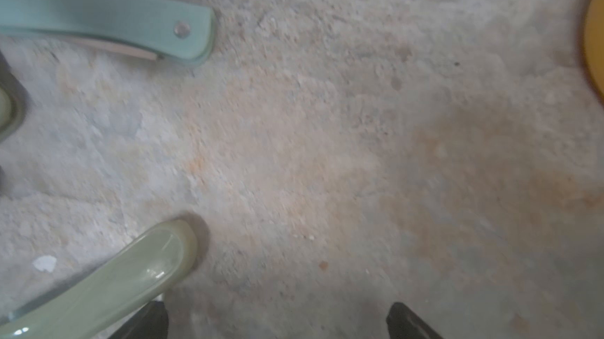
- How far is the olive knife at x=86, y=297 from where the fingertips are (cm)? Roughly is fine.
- 8 cm
